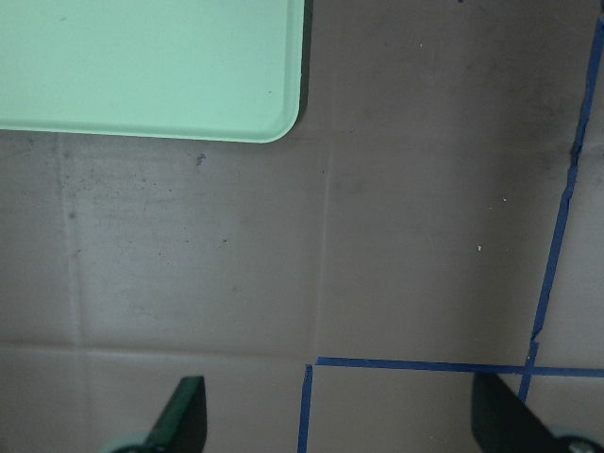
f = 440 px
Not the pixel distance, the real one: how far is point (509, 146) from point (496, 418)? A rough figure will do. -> roughly 335 mm
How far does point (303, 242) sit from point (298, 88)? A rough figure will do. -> About 143 mm, straight-line.
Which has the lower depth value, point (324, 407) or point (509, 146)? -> That would be point (509, 146).
